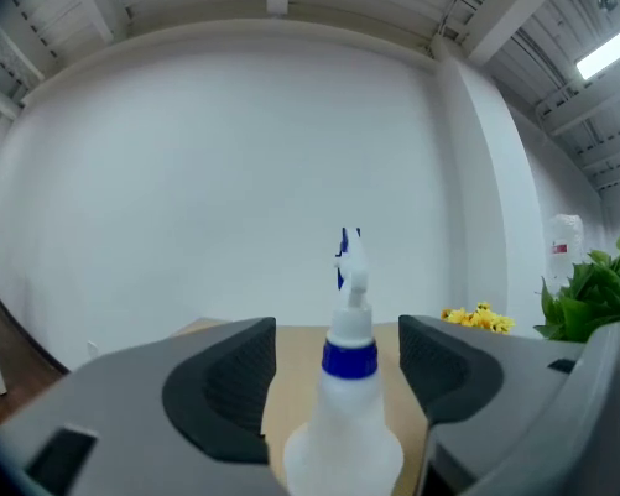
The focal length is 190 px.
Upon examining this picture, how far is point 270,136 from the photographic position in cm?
82.7

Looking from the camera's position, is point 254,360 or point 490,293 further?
point 490,293

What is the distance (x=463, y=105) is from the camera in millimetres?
780

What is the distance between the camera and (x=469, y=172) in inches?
31.85

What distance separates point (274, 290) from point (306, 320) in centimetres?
18.7

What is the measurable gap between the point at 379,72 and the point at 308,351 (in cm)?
167.8

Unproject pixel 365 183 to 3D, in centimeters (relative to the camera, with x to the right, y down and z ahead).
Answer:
(26.5, -31.2, 83.9)

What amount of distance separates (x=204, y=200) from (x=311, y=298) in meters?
0.634

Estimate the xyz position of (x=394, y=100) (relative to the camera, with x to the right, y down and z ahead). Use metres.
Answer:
(0.514, -0.952, 0.904)

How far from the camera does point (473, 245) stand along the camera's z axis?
79.8 centimetres

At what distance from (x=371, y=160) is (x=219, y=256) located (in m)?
0.852

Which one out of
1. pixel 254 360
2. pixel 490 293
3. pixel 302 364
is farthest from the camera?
pixel 490 293

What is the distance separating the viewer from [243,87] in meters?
0.836

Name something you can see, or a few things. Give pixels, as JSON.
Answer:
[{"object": "bottle", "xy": [344, 431]}]

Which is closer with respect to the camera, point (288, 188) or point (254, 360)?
point (254, 360)

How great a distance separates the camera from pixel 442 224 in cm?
84.8

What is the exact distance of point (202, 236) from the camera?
0.781 meters

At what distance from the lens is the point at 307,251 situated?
0.801 metres
